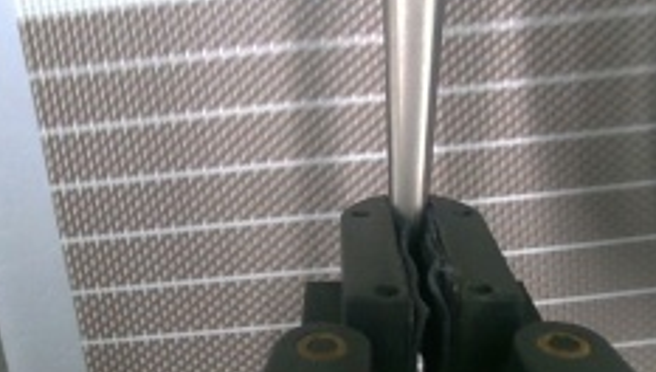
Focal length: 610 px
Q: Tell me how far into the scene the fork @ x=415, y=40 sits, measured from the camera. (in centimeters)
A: Approx. 8.3 centimeters
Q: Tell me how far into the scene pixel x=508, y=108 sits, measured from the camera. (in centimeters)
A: Approx. 13.6 centimeters
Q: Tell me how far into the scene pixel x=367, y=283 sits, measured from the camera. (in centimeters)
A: Approx. 7.6 centimeters
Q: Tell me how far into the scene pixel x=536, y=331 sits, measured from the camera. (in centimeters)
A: Approx. 7.0 centimeters
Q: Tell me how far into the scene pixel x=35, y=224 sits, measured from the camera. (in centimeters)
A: Approx. 14.6 centimeters
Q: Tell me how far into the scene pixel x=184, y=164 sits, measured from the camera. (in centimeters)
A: Approx. 14.2 centimeters
